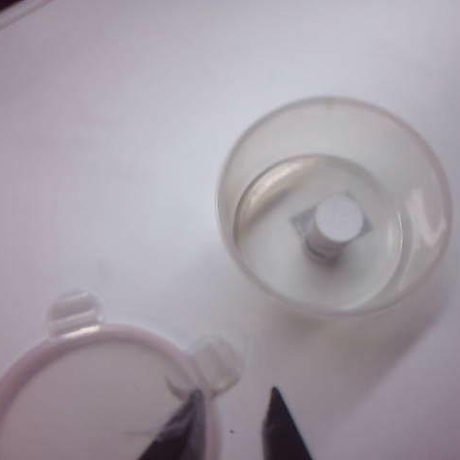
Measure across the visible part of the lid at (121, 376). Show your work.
Actual span ≈ 16.0 cm
Edges: (3, 376), (239, 376)
Span in the image = 239 - 3 = 236 px
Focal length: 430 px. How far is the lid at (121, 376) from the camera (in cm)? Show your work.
Depth = focal length × actual span / span in the image = 430 × 16.0 / 236 = 29.2 cm
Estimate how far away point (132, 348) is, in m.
0.310
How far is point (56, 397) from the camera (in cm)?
29.9
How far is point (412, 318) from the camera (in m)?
0.336
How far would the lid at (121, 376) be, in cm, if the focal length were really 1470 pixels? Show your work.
Depth = focal length × actual span / span in the image = 1470 × 16.0 / 236 = 99.7 cm
